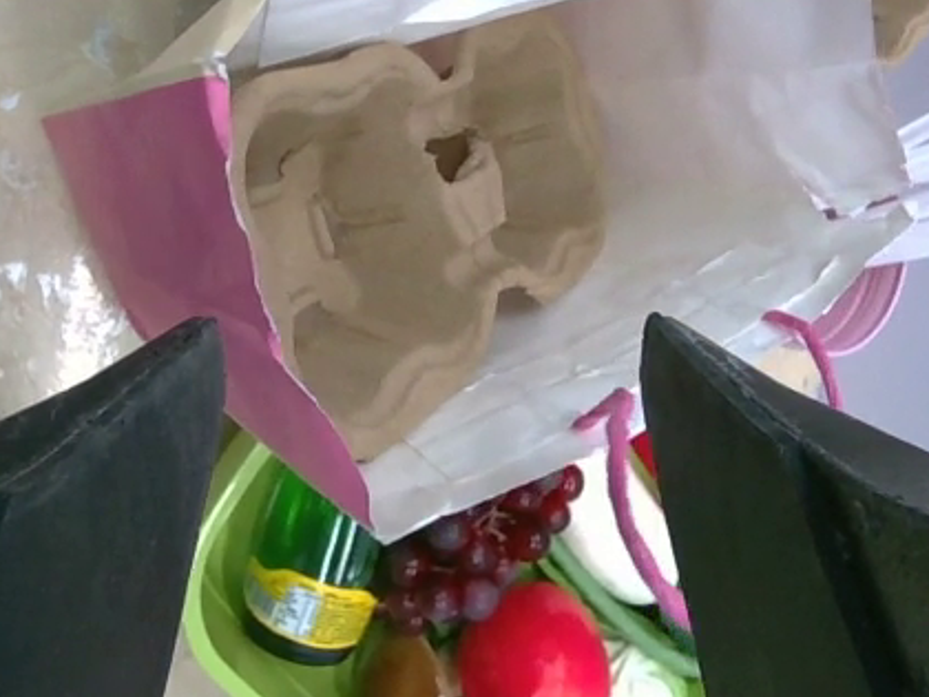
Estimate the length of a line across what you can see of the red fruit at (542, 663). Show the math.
Actual size ~ 7.6 cm
Endpoints: (458, 663), (607, 663)
Size in pixels = 607 - 458 = 149 px
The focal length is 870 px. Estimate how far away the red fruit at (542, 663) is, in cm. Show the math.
Distance from the camera = focal length * actual size / size in pixels = 870 * 7.6 / 149 = 44.4 cm
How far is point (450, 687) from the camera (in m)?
0.446
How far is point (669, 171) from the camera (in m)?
0.321
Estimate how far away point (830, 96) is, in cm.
27.2
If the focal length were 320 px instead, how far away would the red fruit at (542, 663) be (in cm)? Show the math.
Distance from the camera = focal length * actual size / size in pixels = 320 * 7.6 / 149 = 16.3 cm
